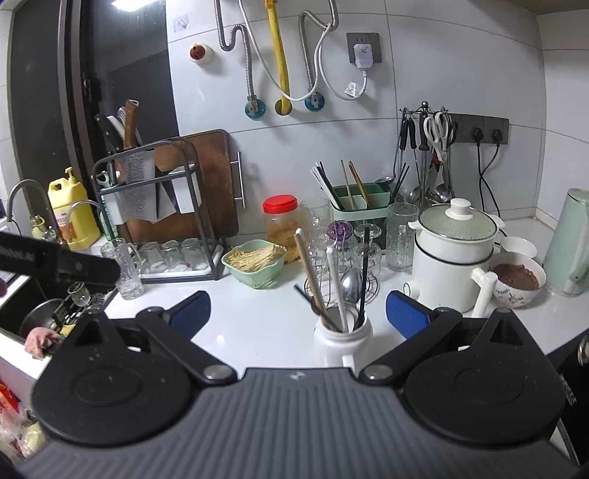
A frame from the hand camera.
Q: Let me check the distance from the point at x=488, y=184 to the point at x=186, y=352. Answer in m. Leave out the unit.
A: 0.971
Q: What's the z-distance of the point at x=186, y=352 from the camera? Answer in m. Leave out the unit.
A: 0.061
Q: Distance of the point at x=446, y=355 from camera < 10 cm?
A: yep
